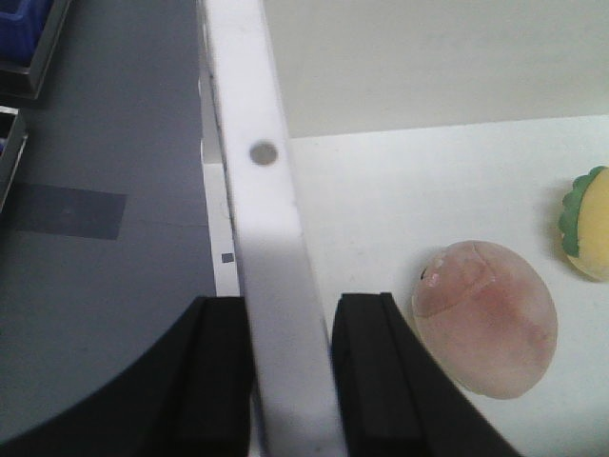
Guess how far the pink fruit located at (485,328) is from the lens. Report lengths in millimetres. 260
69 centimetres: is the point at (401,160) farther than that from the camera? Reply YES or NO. NO
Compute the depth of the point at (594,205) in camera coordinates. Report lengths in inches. 12.3
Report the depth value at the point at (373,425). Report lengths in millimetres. 68
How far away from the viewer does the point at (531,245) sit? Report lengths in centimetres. 39.1
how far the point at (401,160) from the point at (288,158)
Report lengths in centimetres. 35.8
